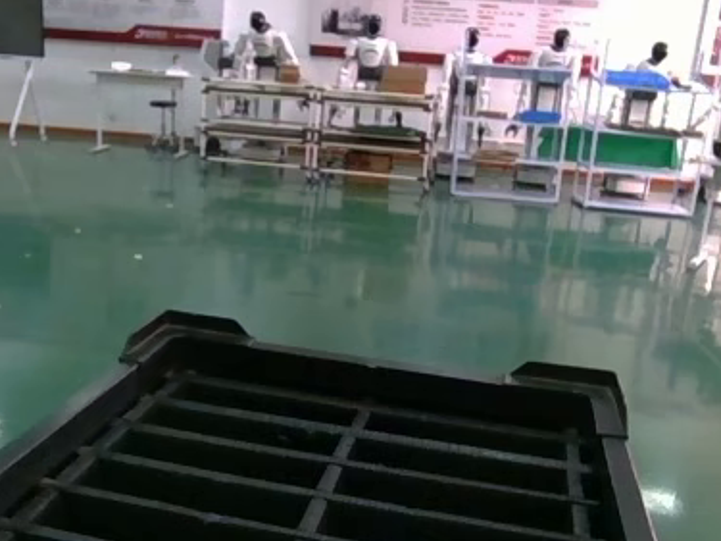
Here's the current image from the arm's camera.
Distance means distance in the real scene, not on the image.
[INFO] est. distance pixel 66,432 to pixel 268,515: 0.4 ft
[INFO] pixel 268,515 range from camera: 1.4 ft
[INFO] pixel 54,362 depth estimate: 8.4 ft
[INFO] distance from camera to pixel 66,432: 1.4 ft
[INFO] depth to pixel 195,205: 16.4 ft
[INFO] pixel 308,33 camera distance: 21.2 ft
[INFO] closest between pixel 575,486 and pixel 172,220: Pixel 575,486
